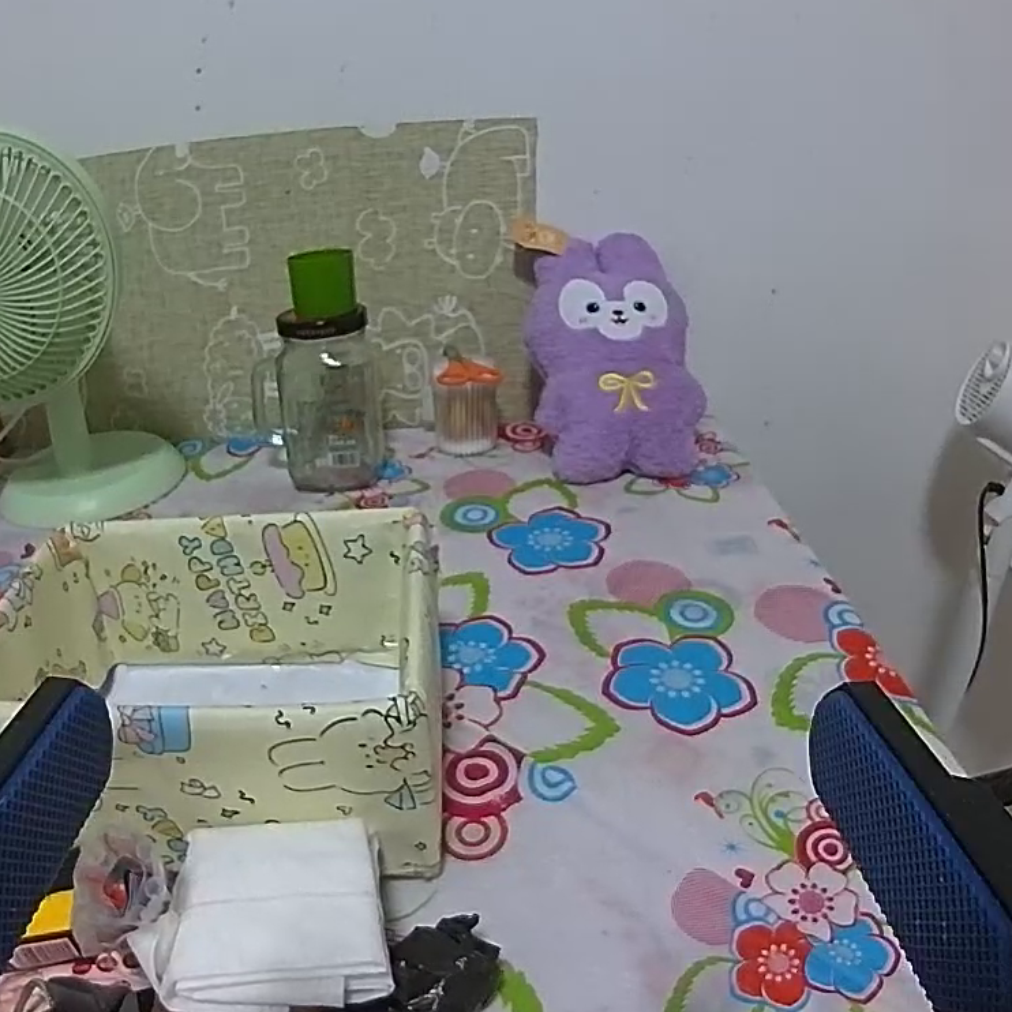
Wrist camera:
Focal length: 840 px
toward the pale yellow cartoon-print fabric box near (222, 645), the camera-relative depth direction for the cotton-swab tub near (468, 407): closer
The folded white cloth near (284, 925) is offset from the purple plush bunny near (618, 366), in the camera's directions, by 7 inches to the left, 8 inches down and 17 inches back.
Moving the purple plush bunny over to the pale yellow cartoon-print fabric box near (222, 645) requires a horizontal shift in the frame to the left.
Vertical direction of the folded white cloth near (284, 925) from the cotton-swab tub near (468, 407) in the frame: down
Moving the cotton-swab tub near (468, 407) over to the folded white cloth near (284, 925) requires a horizontal shift in the frame to the left.
For the pale yellow cartoon-print fabric box near (222, 645) versus the purple plush bunny in the camera frame, the vertical direction is down.
